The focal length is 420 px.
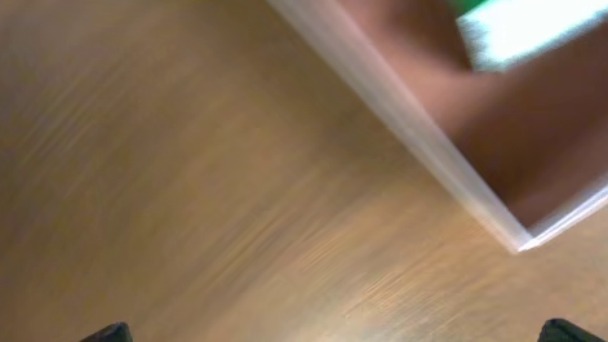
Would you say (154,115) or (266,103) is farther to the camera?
(154,115)

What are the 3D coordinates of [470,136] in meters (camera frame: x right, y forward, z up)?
(0.107, 0.262, 0.022)

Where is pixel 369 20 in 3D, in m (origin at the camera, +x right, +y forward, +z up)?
(0.043, 0.270, 0.096)

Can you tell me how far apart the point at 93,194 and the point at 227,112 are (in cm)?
13.7

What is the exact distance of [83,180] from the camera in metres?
0.35

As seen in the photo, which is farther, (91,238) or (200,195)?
(91,238)

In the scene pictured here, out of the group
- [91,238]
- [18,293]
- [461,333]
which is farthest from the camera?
[18,293]

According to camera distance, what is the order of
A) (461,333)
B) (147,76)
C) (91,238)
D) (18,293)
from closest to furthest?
1. (461,333)
2. (147,76)
3. (91,238)
4. (18,293)

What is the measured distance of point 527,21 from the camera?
8.64 inches

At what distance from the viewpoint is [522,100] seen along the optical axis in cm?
25.0

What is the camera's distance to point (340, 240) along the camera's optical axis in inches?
11.74

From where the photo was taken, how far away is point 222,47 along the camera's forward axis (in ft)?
0.99

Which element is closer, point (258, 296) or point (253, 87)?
point (253, 87)

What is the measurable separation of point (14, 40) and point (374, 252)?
31.8cm

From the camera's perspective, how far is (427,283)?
0.28 metres

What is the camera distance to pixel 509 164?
0.844 feet

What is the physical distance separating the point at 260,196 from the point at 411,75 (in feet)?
0.44

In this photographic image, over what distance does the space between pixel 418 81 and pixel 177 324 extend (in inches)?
10.59

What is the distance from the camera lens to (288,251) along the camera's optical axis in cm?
31.1

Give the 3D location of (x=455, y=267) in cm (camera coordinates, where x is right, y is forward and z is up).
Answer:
(10.4, 27.8, -6.7)

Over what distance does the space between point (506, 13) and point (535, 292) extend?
0.18 m

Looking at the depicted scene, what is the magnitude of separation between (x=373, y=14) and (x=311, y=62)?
5.0 cm

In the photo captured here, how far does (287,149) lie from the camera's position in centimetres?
29.8
